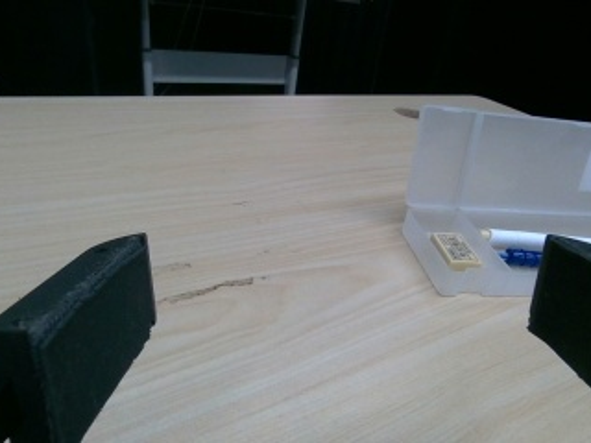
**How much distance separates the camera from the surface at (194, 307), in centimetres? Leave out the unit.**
20.8

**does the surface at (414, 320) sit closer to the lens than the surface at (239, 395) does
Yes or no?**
No

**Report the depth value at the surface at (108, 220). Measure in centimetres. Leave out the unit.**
26.2

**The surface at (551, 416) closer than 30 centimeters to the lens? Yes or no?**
Yes

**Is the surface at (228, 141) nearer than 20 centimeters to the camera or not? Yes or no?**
No

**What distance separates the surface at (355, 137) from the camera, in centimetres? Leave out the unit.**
45.3

